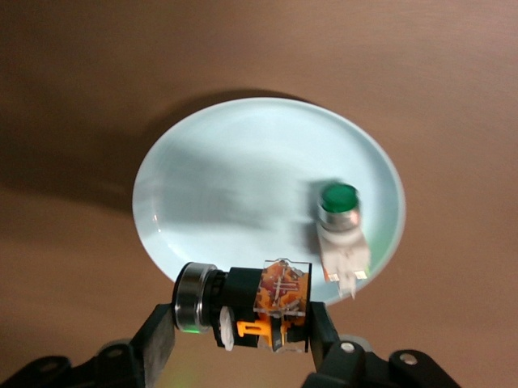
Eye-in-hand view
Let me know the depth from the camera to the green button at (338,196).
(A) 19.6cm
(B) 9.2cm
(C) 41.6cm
A
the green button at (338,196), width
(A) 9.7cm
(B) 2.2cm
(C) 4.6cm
B
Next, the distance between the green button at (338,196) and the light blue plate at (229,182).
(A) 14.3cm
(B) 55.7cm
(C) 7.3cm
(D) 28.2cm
C
